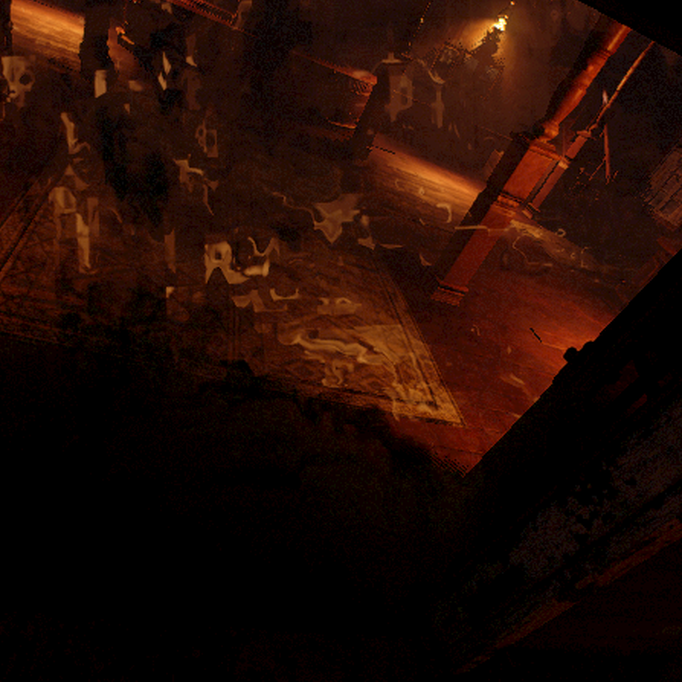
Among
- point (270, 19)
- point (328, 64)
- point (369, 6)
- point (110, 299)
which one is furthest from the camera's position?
point (369, 6)

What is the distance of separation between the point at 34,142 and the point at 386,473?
14.3 feet

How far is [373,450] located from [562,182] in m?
8.69

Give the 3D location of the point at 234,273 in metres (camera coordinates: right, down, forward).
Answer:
(-0.89, -0.55, 3.96)

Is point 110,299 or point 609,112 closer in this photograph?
point 110,299

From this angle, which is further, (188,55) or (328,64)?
(328,64)

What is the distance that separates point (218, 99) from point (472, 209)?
532 centimetres

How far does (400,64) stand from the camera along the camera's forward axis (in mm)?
7999

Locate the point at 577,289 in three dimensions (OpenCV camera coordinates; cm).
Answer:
(343, -76, 770)

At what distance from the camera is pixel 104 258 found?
338cm

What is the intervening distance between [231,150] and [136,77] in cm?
256

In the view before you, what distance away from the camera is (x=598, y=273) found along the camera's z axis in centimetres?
893

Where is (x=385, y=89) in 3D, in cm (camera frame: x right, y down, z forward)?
(68, -411, 820)

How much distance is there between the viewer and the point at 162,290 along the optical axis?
339cm

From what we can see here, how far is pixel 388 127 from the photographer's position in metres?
11.3

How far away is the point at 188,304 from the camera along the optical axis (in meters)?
3.39

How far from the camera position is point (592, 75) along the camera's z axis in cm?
425

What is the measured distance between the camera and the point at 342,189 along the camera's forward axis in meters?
6.83

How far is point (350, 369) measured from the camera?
11.9ft

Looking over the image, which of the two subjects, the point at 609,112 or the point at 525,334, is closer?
the point at 525,334

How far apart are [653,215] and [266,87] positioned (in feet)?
26.8

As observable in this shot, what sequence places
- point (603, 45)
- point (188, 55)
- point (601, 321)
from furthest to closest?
point (188, 55), point (601, 321), point (603, 45)

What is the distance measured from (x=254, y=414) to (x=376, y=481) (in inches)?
32.3
